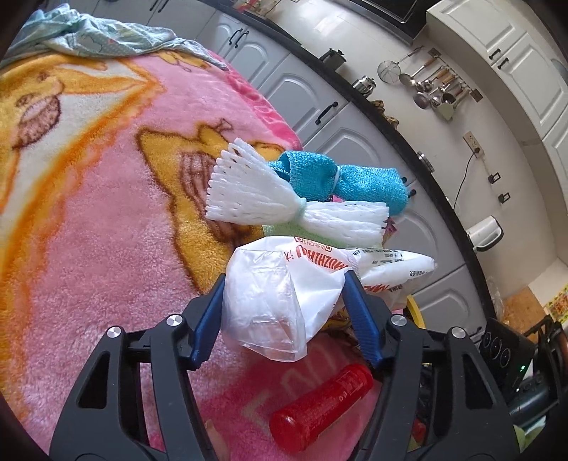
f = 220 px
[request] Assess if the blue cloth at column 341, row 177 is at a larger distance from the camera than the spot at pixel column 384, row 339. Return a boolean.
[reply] True
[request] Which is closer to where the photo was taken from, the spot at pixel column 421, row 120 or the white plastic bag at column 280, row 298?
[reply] Going with the white plastic bag at column 280, row 298.
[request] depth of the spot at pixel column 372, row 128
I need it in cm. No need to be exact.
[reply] Maybe 72 centimeters.
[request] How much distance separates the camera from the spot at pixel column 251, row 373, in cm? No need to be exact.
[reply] Roughly 11 centimeters.
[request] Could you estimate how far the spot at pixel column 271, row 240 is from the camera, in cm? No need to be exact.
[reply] Roughly 12 centimeters from the viewpoint.
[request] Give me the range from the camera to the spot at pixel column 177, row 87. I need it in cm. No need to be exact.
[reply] About 23 centimeters from the camera.
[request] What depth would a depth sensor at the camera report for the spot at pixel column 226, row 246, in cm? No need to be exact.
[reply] About 16 centimeters from the camera.
